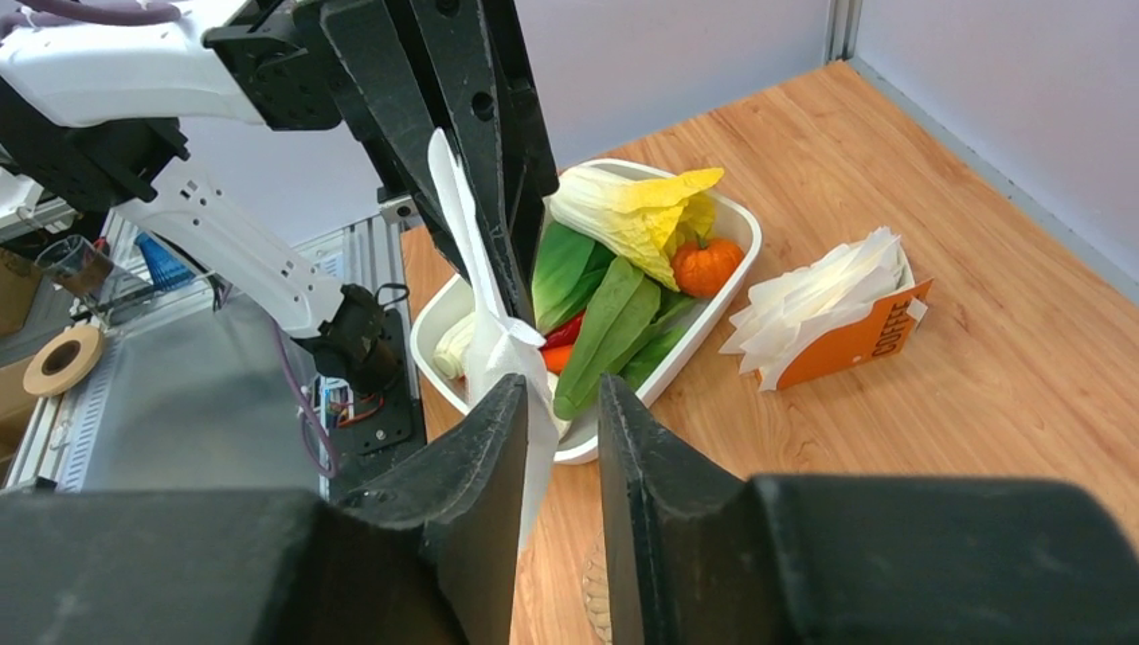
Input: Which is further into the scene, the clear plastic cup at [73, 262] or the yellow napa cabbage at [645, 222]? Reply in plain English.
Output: That would be the clear plastic cup.
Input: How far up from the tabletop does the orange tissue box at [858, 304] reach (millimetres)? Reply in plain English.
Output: Its top is 139 mm up.
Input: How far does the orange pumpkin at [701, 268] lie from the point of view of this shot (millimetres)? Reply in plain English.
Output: Estimated at 607 mm.
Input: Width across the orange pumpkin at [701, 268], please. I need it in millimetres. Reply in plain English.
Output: Around 62 mm across.
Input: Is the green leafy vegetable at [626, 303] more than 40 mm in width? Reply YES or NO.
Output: YES.
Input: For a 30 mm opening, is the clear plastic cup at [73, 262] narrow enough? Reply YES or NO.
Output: NO.
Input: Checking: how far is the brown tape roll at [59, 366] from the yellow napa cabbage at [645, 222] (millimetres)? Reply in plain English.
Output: approx 911 mm
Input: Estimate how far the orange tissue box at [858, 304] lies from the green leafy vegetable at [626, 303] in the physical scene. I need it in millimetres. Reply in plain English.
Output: My estimate is 215 mm.
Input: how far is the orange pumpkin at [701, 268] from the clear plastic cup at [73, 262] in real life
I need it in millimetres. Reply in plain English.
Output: About 890 mm apart.
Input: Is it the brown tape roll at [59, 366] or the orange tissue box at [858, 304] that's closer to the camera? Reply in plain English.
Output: That's the orange tissue box.
